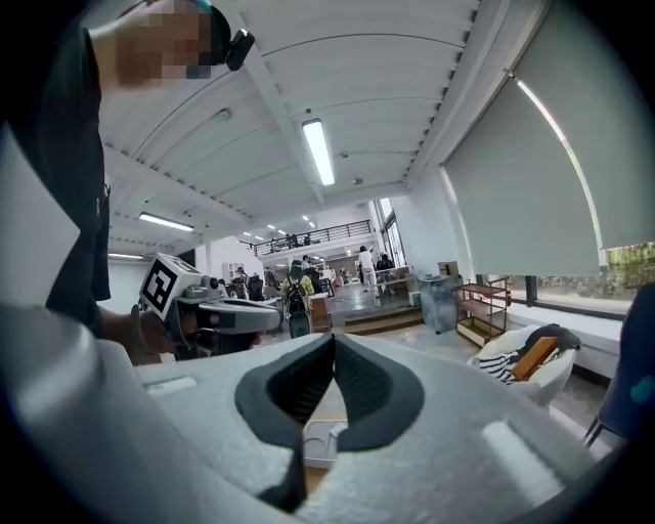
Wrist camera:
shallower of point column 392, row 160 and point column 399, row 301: point column 392, row 160
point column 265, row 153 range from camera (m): 1.79
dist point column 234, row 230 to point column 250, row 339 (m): 4.13
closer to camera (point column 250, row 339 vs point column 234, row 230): point column 250, row 339
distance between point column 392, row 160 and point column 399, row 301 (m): 3.04
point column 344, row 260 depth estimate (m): 4.48
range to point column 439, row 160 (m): 2.02
